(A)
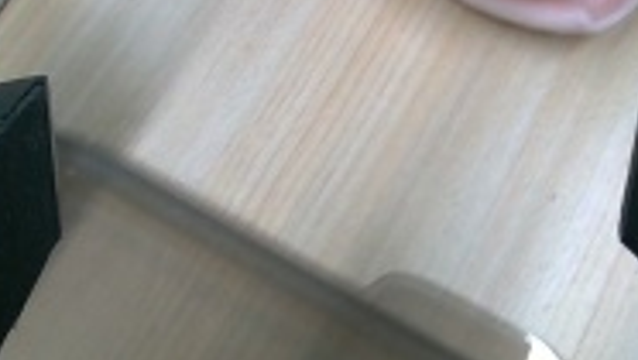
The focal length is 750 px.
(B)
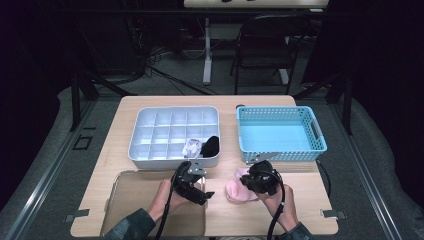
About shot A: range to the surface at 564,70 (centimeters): 17.1
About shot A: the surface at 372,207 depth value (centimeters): 15.8
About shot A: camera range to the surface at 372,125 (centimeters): 16.4
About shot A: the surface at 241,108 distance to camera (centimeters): 16.3
